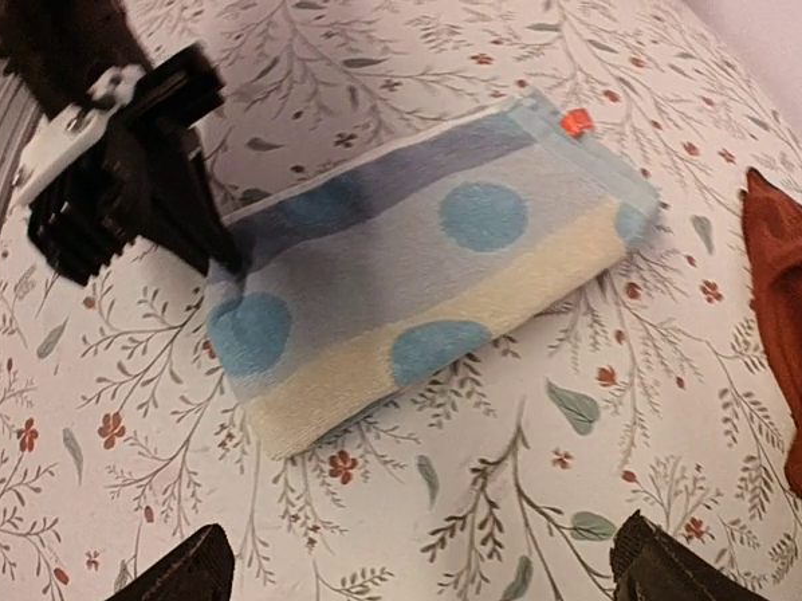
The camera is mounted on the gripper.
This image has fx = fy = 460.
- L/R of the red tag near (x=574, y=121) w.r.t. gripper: right
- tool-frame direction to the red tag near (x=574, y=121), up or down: up
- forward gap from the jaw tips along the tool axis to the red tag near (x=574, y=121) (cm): 24.3
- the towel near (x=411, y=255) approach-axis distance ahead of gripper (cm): 15.7
